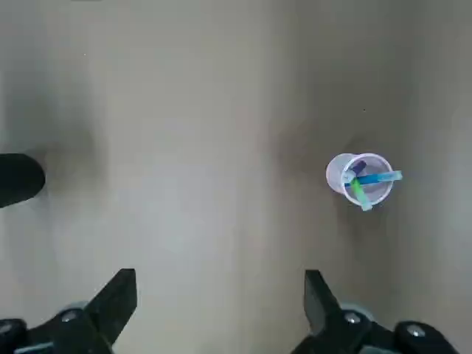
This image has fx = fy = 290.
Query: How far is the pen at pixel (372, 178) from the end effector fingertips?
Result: 425 mm.
